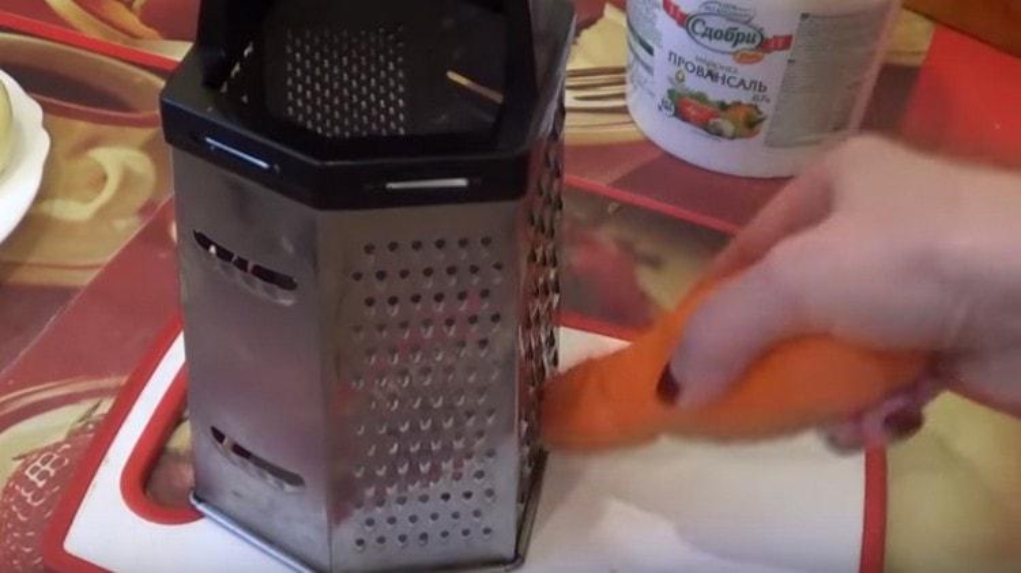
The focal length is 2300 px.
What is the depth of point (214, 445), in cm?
92.6
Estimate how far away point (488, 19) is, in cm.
86.4
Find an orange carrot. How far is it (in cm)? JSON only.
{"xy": [738, 413], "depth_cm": 90.1}
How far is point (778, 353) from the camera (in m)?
0.86
